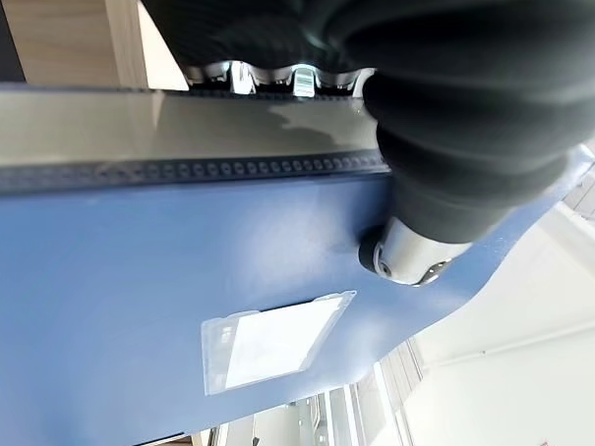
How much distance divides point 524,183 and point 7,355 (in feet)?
0.532

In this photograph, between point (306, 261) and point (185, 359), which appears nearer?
point (306, 261)

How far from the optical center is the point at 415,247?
0.296 feet

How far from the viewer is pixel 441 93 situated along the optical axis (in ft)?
0.197

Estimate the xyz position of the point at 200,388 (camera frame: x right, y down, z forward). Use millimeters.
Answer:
(-50, 85, 154)

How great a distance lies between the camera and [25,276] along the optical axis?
0.084 metres

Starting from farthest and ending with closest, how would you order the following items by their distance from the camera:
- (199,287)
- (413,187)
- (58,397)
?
(58,397)
(199,287)
(413,187)

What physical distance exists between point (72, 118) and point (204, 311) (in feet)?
0.243

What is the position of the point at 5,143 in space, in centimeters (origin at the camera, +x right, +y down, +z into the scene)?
(-6.6, -1.8, 7.3)

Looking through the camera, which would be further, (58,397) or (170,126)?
(58,397)

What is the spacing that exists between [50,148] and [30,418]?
13.8 cm

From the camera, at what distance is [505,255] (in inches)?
5.22

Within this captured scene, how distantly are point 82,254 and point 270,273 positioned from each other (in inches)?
2.24

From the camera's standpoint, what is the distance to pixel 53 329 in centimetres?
10.2

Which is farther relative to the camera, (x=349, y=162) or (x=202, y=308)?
(x=202, y=308)

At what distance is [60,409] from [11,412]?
18 millimetres

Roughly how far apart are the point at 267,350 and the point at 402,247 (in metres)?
0.093

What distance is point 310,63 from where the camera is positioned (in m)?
0.097

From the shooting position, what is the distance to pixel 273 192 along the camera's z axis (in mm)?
86

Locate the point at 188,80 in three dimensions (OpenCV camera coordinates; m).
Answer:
(-0.036, -0.047, 0.106)

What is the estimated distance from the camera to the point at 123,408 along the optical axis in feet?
0.486

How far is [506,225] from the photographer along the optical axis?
0.383ft

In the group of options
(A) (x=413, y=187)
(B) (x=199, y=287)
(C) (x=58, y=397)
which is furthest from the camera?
(C) (x=58, y=397)
